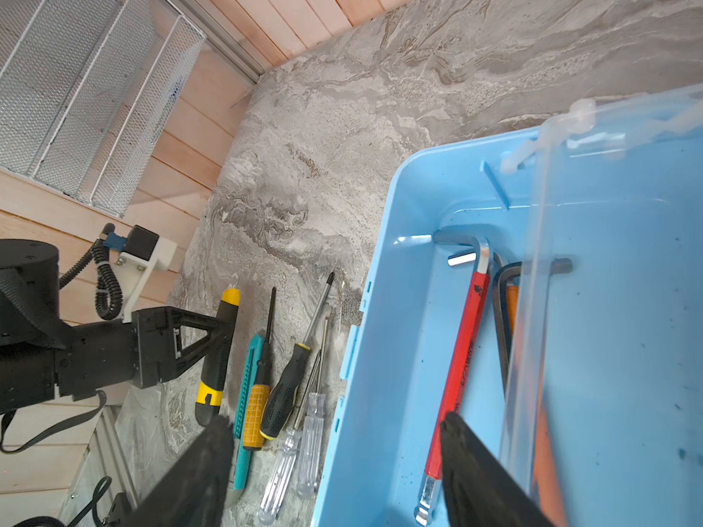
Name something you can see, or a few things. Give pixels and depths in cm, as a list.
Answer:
- red hex key [463, 347]: 21.6 cm

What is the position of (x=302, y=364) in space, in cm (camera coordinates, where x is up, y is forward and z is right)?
(-9.2, 30.9, -4.9)

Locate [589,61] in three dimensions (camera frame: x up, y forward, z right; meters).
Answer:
(0.140, 0.241, 0.174)

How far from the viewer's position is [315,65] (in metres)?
0.510

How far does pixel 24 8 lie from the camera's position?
1.400 feet

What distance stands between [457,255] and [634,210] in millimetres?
102

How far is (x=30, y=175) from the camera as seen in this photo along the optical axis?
0.415 metres

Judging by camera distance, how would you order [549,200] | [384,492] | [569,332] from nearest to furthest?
[549,200], [569,332], [384,492]

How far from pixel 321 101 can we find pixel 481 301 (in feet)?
1.217

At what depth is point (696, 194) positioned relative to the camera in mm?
177

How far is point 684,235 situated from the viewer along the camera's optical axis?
180mm

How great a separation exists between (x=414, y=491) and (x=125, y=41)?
68.8cm

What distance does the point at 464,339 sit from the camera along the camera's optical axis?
0.216m

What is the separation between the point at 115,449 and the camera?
514 millimetres

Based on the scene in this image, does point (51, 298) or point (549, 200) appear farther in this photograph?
point (51, 298)

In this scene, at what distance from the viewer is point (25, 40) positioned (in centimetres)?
36.5

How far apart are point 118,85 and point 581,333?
2.261ft

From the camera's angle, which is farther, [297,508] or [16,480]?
[16,480]
